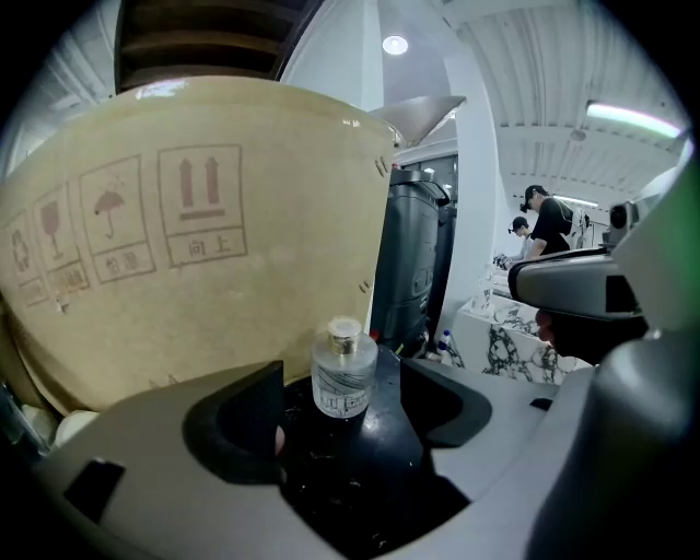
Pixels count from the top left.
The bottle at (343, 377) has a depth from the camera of 124 millimeters.
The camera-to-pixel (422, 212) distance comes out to 692 millimeters.
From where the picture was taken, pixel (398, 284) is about 716 millimeters away.
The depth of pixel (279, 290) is 126 millimeters.
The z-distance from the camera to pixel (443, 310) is 1078 millimeters.
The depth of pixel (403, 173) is 592 millimeters.
